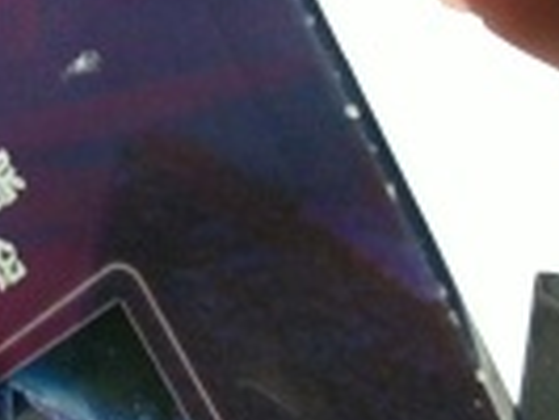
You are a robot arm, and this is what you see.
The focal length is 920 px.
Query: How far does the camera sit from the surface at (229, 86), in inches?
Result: 2.7 in or so.
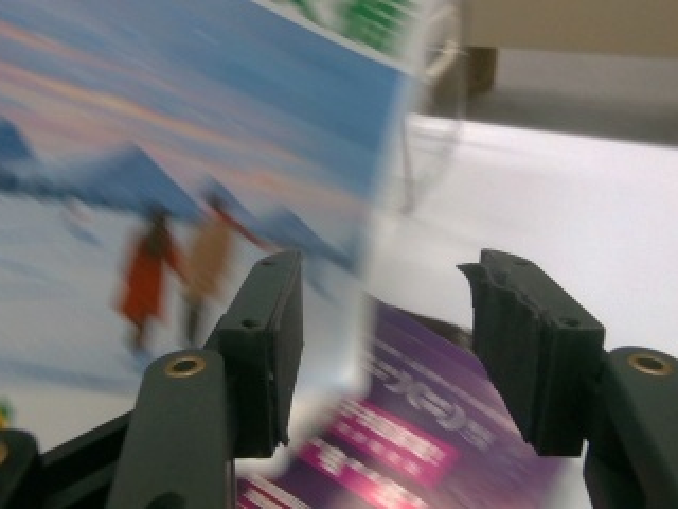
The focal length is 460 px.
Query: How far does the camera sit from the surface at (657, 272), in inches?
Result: 11.9 in or so.
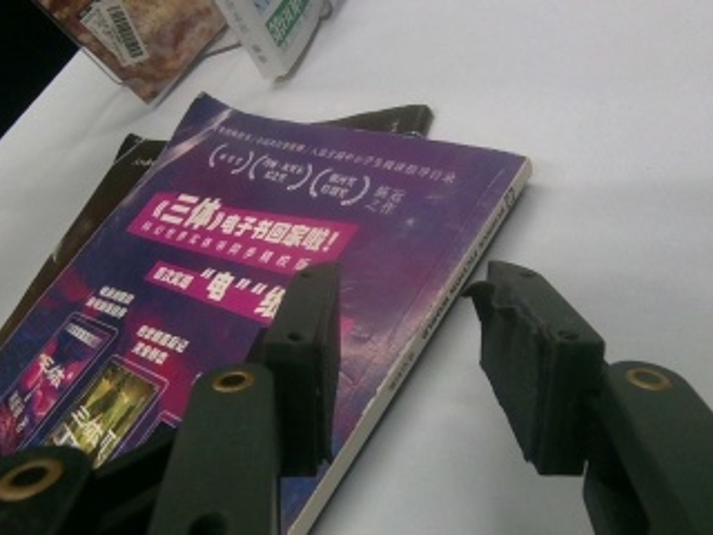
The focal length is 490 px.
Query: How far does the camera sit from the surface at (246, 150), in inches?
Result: 9.5 in or so.
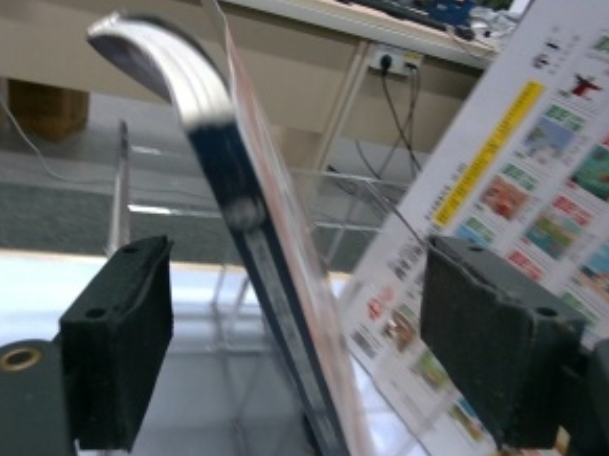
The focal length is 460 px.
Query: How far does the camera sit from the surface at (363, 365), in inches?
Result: 13.3 in or so.
